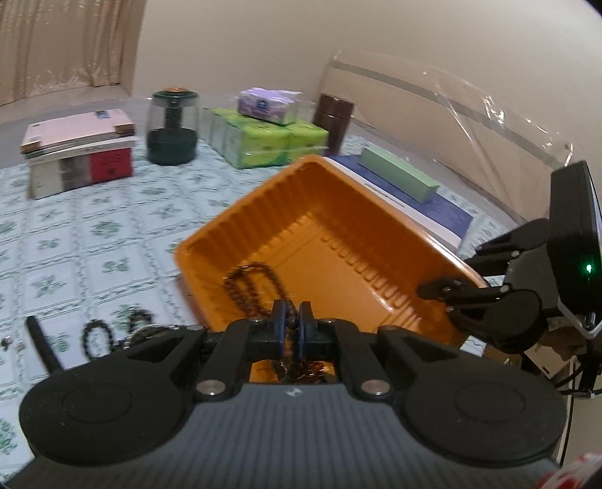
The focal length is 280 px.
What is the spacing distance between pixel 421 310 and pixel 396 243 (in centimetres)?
7.5

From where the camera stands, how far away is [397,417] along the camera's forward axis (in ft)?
0.165

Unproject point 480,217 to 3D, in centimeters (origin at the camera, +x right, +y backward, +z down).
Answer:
(62.0, -78.4, -7.2)

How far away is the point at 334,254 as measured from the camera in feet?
1.063

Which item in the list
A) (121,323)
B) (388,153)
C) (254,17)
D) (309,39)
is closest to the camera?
(121,323)

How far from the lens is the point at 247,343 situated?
8.6cm

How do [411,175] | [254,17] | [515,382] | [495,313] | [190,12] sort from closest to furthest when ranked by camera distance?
[515,382] < [495,313] < [411,175] < [190,12] < [254,17]

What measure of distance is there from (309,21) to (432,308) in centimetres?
172.7

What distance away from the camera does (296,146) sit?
2.143 feet

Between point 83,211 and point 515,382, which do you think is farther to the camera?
point 83,211

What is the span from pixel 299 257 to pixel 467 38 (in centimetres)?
152.4

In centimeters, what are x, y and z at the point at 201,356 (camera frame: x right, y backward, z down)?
(-3.1, -8.3, 3.9)

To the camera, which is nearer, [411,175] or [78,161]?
[78,161]

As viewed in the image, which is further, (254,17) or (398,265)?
(254,17)

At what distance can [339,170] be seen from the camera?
313 millimetres

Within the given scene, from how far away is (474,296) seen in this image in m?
0.179

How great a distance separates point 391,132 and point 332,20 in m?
0.848

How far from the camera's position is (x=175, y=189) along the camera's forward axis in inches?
18.21

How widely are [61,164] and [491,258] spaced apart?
0.625m

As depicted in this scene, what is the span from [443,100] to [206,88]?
1.216 metres

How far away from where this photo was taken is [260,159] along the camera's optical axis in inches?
23.87

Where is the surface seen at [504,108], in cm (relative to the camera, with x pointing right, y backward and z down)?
(98.9, -93.3, -61.4)

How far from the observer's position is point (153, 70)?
3.335 feet
